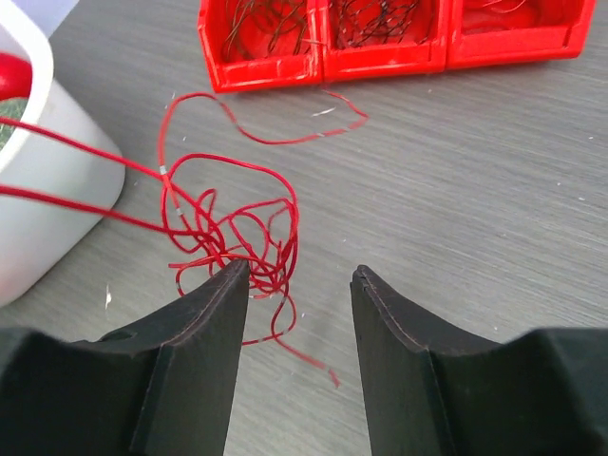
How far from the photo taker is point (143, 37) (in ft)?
1.59

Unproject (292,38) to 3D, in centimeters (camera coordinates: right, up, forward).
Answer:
(-1.5, 21.9, 42.8)

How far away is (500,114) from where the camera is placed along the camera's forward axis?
1.196 ft

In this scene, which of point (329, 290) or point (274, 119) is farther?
point (274, 119)

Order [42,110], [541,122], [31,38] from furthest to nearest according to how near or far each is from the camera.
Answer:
[541,122] > [31,38] > [42,110]

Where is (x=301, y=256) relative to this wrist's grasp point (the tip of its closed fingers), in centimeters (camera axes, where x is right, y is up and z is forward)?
(-0.1, -0.9, 19.9)

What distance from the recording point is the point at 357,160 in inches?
14.67

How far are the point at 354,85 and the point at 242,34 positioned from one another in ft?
0.48

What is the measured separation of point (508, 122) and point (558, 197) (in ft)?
0.28

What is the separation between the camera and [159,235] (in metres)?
0.38

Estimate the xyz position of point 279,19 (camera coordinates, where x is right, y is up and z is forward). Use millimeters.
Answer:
(-30, 245, 434)

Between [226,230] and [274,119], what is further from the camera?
[274,119]

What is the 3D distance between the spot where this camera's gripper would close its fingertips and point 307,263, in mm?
196

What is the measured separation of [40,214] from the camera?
12.48 inches

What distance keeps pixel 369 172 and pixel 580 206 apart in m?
0.19

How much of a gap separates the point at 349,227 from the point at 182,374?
0.29m

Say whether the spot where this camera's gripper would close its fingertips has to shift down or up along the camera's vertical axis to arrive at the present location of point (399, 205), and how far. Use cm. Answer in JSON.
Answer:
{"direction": "up", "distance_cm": 3.9}

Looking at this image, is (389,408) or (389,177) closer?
(389,408)

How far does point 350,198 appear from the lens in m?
0.36

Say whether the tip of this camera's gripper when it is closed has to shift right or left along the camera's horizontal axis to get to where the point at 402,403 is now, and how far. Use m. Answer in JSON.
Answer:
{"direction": "right", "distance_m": 0.022}

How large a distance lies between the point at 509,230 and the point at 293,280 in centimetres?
19.7

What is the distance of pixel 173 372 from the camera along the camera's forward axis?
6.7 cm

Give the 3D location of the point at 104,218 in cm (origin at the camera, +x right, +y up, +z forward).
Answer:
(-21.6, 1.0, 39.9)

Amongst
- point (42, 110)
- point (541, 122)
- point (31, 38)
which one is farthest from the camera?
point (541, 122)

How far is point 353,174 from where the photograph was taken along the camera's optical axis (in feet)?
1.21

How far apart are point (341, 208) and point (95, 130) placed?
0.809 ft

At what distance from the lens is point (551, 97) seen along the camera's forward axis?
362mm
